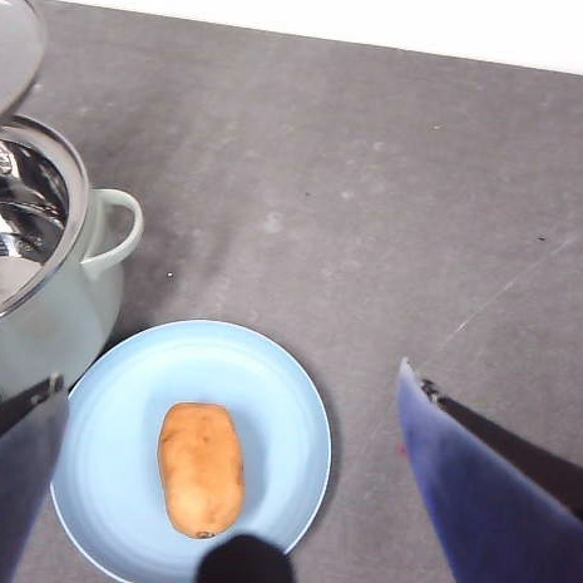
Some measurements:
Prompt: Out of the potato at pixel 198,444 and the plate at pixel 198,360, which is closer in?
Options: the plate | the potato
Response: the potato

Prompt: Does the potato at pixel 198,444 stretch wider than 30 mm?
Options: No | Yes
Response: Yes

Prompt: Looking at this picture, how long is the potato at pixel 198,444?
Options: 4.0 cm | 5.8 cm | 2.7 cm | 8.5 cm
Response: 8.5 cm

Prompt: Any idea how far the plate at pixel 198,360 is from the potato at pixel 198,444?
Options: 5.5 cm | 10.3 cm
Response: 10.3 cm

